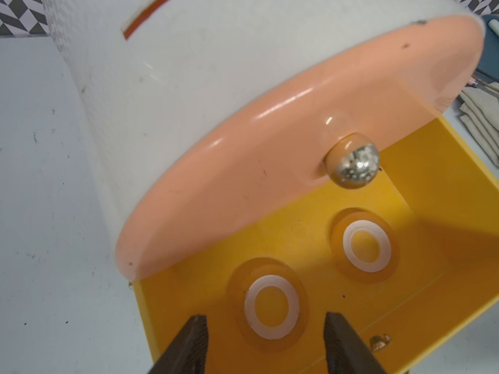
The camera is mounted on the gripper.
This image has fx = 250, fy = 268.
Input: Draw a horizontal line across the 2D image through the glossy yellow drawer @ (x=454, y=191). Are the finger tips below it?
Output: yes
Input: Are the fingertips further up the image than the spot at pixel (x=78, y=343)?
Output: yes
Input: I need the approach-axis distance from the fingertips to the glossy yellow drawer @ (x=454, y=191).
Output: 10.1 centimetres
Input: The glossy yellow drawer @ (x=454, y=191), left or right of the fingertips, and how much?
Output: right 15.8 centimetres
